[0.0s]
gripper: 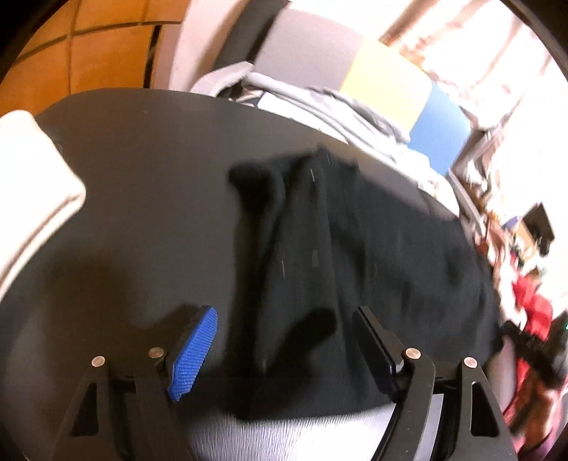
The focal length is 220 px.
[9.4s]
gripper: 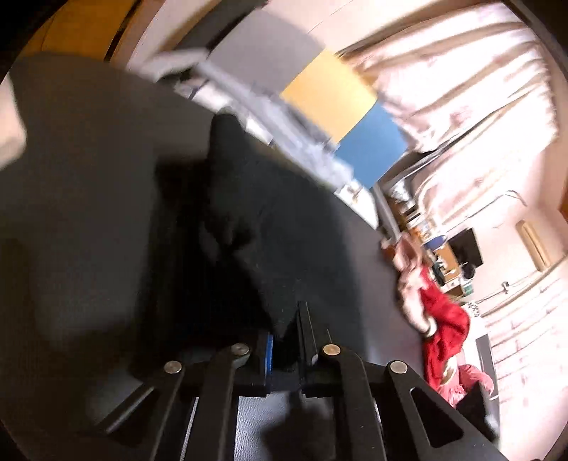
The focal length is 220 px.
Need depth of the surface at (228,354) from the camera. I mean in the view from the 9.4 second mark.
About 2.9 inches
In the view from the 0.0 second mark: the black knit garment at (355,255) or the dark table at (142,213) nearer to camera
The dark table
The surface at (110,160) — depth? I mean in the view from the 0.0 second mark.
About 6.3 inches
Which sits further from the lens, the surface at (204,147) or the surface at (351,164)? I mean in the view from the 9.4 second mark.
The surface at (351,164)
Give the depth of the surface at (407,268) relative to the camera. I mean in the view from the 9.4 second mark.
About 24.2 inches
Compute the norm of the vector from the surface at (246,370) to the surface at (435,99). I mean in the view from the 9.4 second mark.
About 59.2 inches
